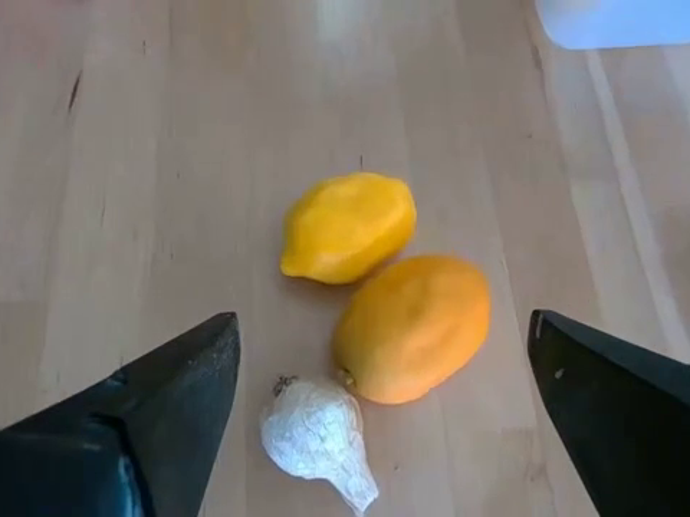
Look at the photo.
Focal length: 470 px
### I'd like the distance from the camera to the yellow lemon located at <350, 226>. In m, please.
It's about 0.207 m away.

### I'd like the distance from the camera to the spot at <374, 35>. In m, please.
It's about 0.299 m away.

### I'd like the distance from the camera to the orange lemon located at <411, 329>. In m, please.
It's about 0.185 m away.

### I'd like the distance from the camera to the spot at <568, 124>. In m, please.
It's about 0.292 m away.

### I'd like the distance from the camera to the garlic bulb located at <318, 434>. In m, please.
It's about 0.182 m away.

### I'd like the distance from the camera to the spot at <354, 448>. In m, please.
It's about 0.193 m away.

